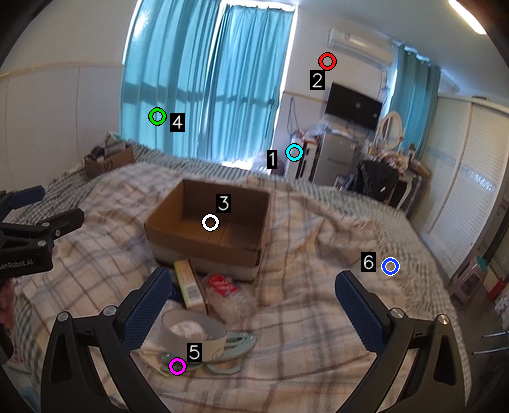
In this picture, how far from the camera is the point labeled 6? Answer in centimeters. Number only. 34
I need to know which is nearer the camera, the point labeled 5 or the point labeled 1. point labeled 5
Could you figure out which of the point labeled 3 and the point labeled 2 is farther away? point labeled 2
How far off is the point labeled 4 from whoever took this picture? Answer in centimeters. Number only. 127
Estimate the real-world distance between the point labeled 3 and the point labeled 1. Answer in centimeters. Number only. 177
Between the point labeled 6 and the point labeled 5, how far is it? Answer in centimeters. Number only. 43
